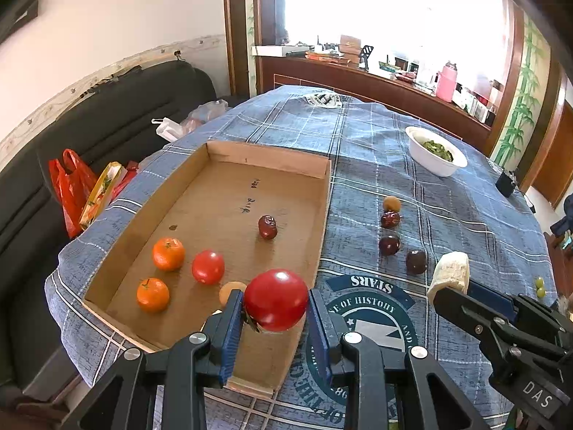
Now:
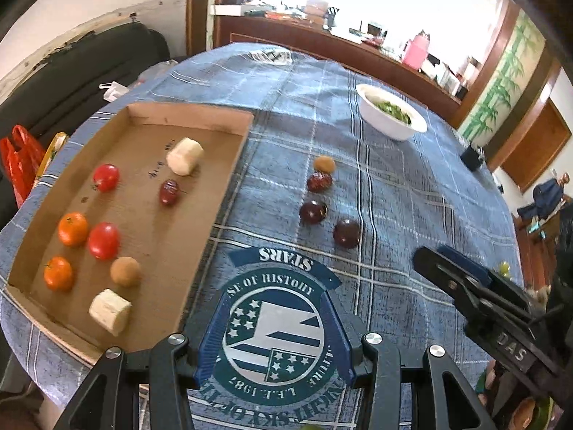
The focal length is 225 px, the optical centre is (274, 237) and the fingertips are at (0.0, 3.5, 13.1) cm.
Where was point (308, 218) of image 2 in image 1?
[386, 250]
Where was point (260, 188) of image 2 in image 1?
[343, 225]
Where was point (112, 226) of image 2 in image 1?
[216, 254]
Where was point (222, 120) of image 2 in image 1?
[301, 163]
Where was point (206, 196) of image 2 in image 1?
[300, 232]
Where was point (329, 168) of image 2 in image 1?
[397, 207]
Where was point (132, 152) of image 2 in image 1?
[215, 187]
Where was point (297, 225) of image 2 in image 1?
[377, 256]
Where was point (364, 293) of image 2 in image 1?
[432, 310]
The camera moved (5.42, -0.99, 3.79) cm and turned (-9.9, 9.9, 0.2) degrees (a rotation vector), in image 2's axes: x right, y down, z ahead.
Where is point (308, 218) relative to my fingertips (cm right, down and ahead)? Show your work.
In image 1: (386, 250)
Lens distortion: too large to triangulate
Depth by eye ~ 21.4 cm
Right of the camera = (x - centre x) * depth / focal length = (308 - 274) * 21.4 / 225 = 3.2 cm
Down from the camera = (y - centre y) * depth / focal length = (218 - 237) * 21.4 / 225 = -1.8 cm
Offset = (right, down, depth) - fingertips = (3.2, -1.8, 21.4) - (0.0, 3.5, 13.1) = (3.2, -5.3, 8.3) cm
Between the fingers? no
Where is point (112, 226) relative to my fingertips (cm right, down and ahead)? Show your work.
In image 1: (216, 254)
Lens distortion: too large to triangulate
Depth by eye ~ 16.6 cm
Right of the camera ~ -14.7 cm
Down from the camera ~ -1.0 cm
Offset = (right, down, depth) - fingertips = (-14.7, -1.0, 16.6) - (0.0, 3.5, 13.1) = (-14.7, -4.5, 3.5) cm
Between the fingers? no
